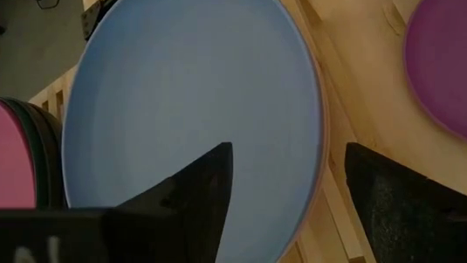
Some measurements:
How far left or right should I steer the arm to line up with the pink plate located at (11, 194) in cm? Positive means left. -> 22.0
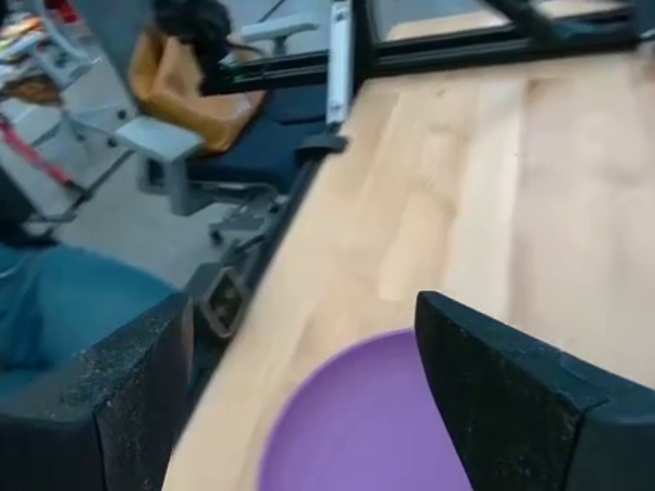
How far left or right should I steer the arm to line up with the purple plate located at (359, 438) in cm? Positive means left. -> -4.8
